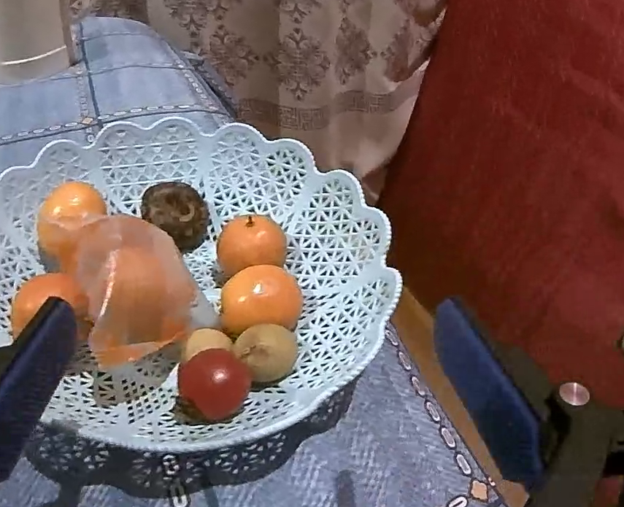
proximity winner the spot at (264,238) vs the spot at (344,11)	the spot at (264,238)
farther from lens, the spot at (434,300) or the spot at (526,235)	the spot at (434,300)
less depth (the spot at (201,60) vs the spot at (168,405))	the spot at (168,405)
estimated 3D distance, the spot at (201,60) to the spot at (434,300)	80.6 cm
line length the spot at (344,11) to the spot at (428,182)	47.0 cm
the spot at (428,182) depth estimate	108.1 cm
